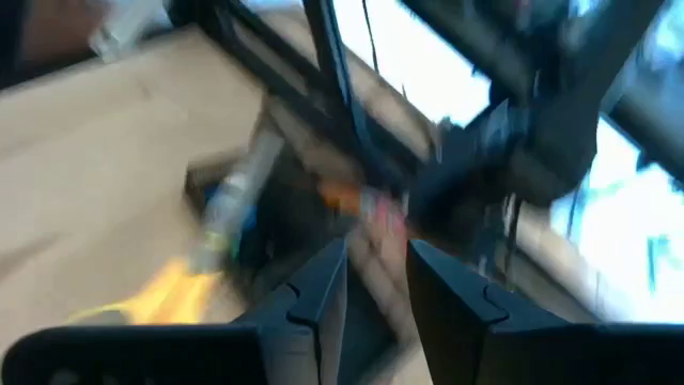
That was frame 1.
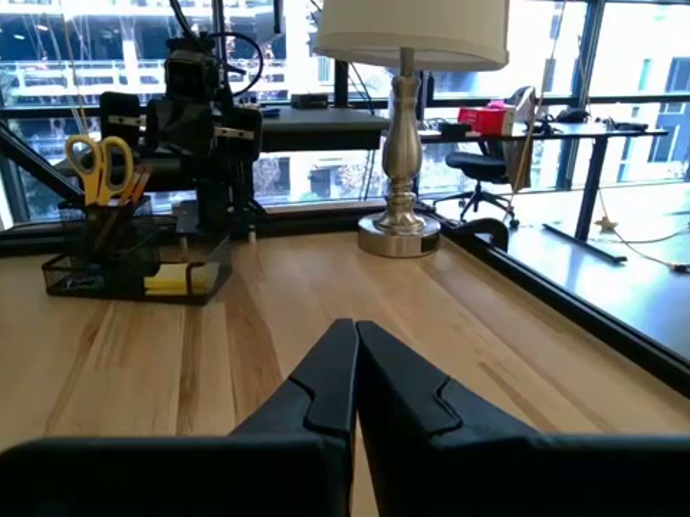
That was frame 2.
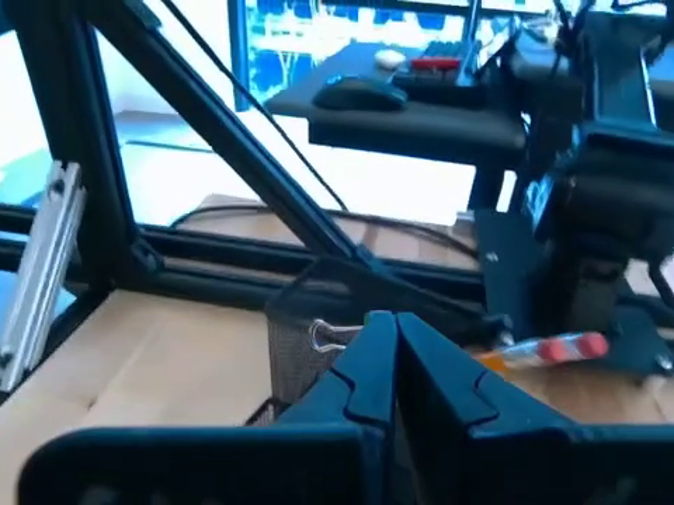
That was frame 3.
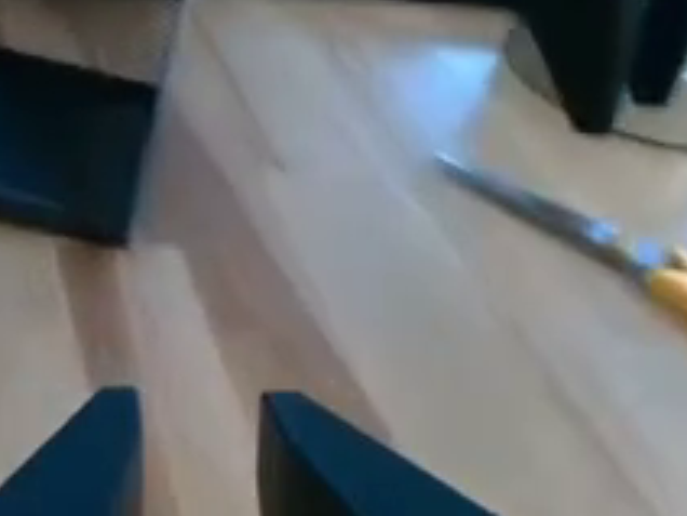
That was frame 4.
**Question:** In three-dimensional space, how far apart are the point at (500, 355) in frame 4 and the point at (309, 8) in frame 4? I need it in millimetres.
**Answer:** approx 253 mm

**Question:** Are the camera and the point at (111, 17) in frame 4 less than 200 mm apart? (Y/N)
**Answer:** N

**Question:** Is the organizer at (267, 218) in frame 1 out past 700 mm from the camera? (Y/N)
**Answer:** N

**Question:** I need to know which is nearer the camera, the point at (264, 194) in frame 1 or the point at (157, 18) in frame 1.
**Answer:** That would be the point at (264, 194) in frame 1.

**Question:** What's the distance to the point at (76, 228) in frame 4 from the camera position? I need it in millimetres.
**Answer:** Roughly 339 mm from the viewpoint.

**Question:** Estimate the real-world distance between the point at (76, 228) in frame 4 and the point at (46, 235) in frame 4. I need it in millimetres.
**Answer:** Around 10 mm.

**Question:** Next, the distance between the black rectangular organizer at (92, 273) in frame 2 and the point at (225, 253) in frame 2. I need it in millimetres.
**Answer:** About 162 mm.

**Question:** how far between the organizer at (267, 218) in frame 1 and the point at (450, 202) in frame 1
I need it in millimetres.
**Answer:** About 201 mm.

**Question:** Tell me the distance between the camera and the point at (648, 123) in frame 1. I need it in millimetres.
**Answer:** It's roughly 507 mm from the lens.

